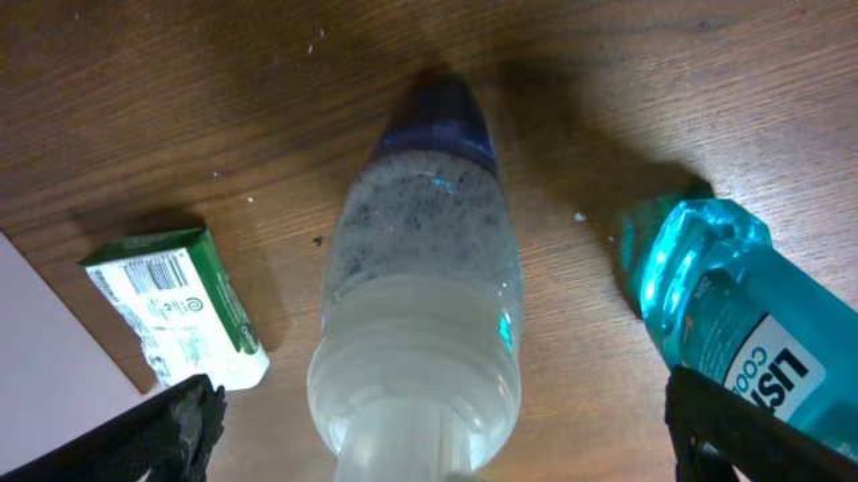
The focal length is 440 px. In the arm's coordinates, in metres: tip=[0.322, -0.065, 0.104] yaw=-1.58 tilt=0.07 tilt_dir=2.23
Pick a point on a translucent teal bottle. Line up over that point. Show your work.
Translucent teal bottle: pixel (746, 322)
Spot straight below the gripper: (441, 202)
Error right in the image ≈ 0.098 m
Error up in the image ≈ -0.010 m
Image right, in the arm's axes = (cos(yaw), sin(yaw)) = (cos(-1.58), sin(-1.58)) = (-0.009, -1.000)
Image up, in the arm's axes = (-sin(yaw), cos(yaw)) = (1.000, -0.009)
Move = error right × image right + error up × image up = 0.098 × (-0.009, -1.000) + (-0.010) × (1.000, -0.009) = (-0.011, -0.098) m
New position = tip + move = (0.322, -0.065) + (-0.011, -0.098) = (0.311, -0.163) m
Length of the move = √((-0.011)² + (-0.098)²) = 0.099 m
Lined up before the move (within 0.02 m)? 0.099 ≥ 0.02, so no
